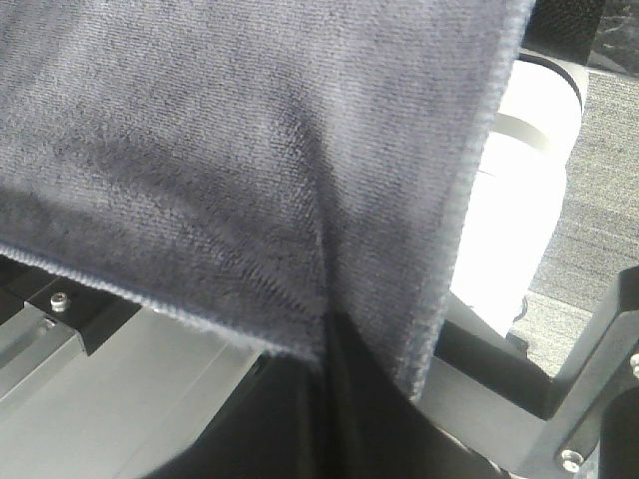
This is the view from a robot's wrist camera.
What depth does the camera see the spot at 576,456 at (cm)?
About 18.0 cm.
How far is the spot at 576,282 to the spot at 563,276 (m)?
About 0.028 m.
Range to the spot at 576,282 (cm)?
About 107.5 cm.
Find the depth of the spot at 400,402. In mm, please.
About 80 mm.
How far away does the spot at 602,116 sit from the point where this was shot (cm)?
About 89.2 cm.
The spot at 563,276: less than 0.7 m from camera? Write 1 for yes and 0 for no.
0
